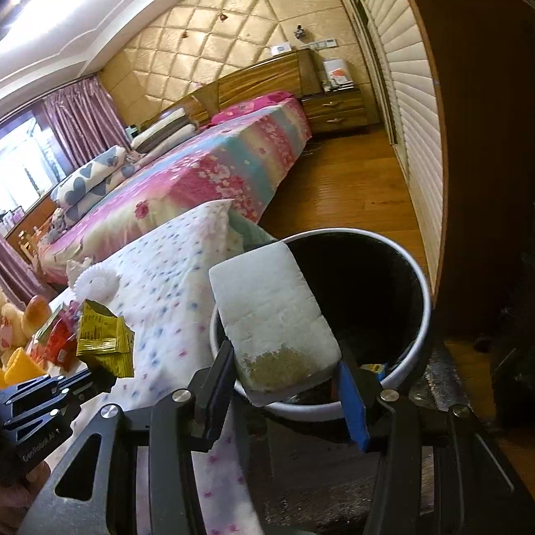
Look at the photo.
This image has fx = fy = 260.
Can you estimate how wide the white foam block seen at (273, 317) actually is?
About 4.4 cm.
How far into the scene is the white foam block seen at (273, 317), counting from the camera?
That's 11.7 cm.
